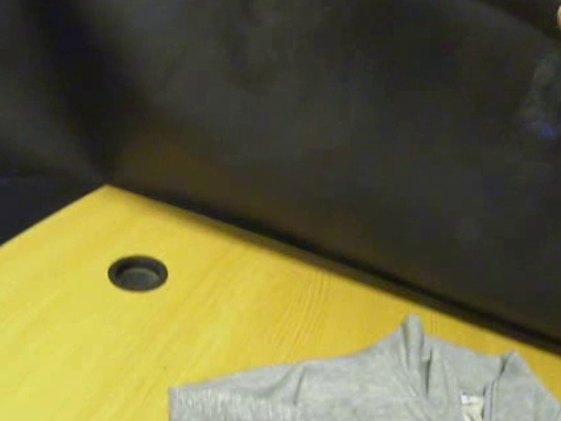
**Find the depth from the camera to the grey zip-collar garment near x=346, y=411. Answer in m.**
about 0.24 m

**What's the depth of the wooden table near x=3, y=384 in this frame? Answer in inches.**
about 8 in

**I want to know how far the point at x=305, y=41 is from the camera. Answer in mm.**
about 330 mm

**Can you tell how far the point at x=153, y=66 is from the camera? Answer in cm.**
about 37 cm

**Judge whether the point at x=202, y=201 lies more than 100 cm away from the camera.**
nope

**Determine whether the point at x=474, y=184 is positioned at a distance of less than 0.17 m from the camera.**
nope

